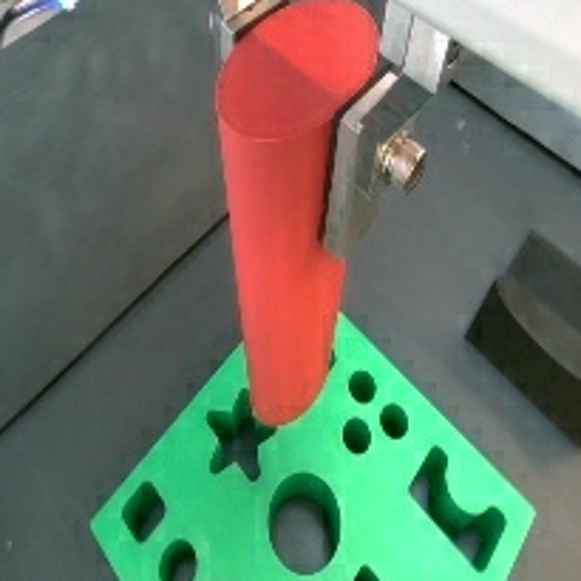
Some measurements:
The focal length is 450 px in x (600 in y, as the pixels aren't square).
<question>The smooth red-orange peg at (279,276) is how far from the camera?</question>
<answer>0.151 meters</answer>
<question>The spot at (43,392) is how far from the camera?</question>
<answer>0.412 meters</answer>
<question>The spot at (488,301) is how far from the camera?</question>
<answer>0.397 meters</answer>
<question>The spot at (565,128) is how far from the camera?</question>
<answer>0.558 meters</answer>
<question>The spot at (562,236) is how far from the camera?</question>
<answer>0.495 meters</answer>
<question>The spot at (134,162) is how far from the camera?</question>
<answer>0.430 meters</answer>
